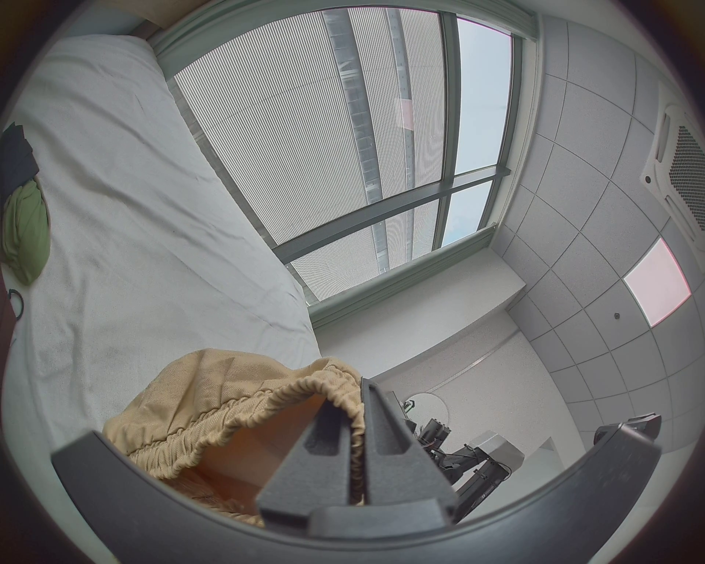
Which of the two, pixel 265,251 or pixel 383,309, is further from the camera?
Pixel 383,309
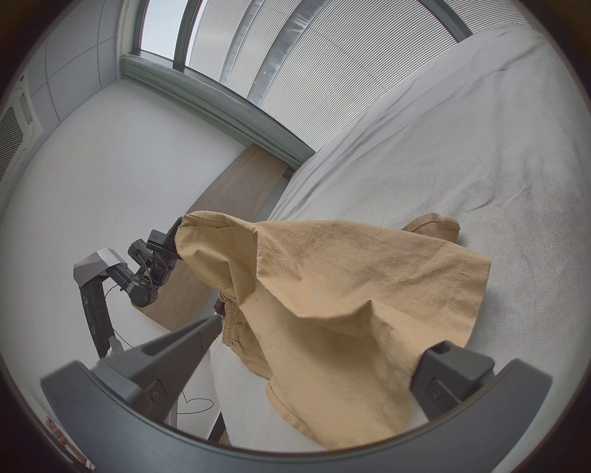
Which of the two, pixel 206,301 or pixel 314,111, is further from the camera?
Pixel 314,111
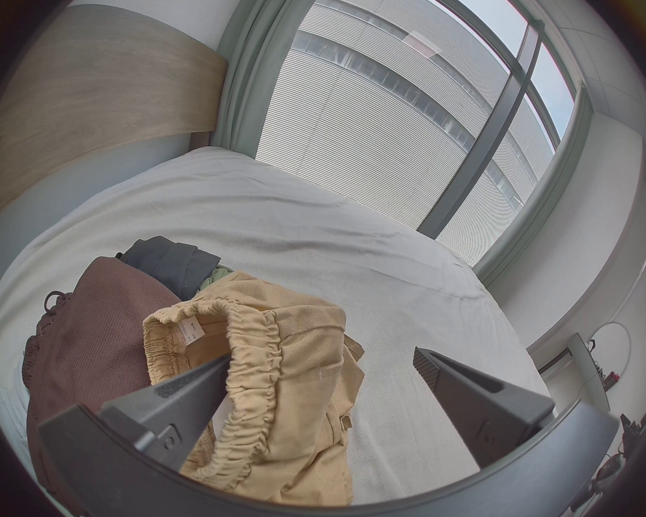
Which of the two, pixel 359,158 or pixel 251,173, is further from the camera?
Pixel 359,158
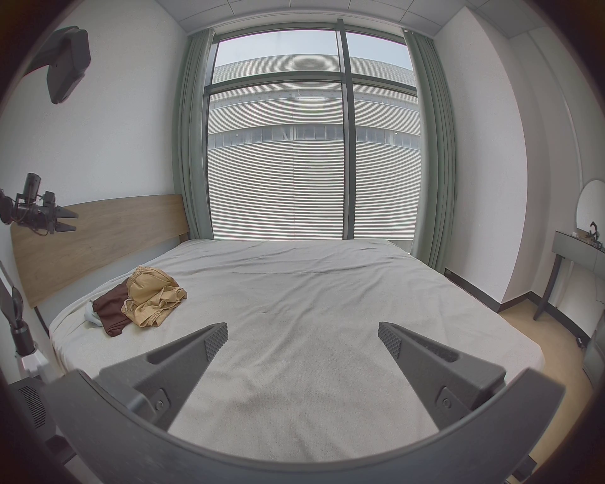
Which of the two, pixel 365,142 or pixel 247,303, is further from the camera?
Pixel 365,142
